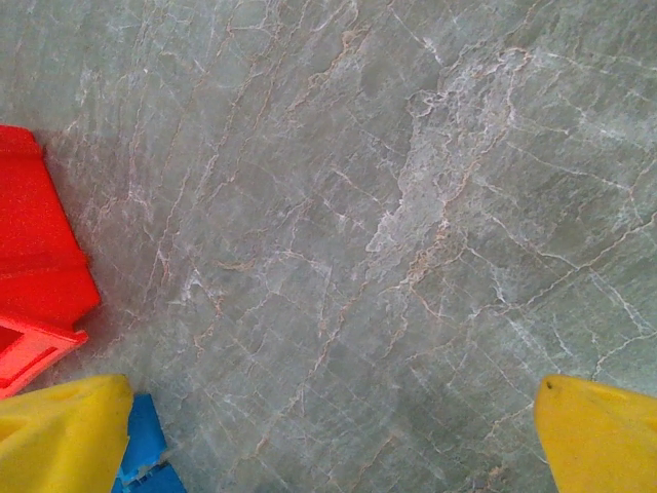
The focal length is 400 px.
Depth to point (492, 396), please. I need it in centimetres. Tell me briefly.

About 16 cm from the camera.

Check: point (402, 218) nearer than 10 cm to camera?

no

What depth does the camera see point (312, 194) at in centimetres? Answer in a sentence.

It's roughly 19 cm from the lens.

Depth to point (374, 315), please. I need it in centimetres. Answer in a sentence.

I'd say 18 cm.

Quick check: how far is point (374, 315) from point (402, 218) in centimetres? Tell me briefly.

Best guess: 5 cm.

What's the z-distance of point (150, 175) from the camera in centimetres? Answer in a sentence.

It's 24 cm away.

